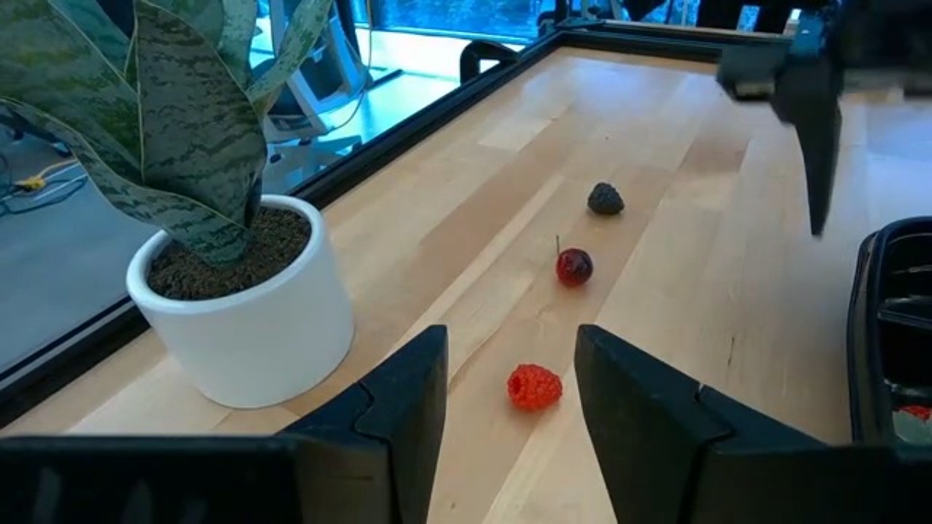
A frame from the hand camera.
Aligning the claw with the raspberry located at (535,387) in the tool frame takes 0.02 m right and 0.08 m down.
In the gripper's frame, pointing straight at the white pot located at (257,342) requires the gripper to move down.
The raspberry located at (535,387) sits 0.13 m from the gripper's fingertips.
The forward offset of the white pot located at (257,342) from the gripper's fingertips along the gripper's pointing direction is 0.10 m.
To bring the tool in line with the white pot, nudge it left.
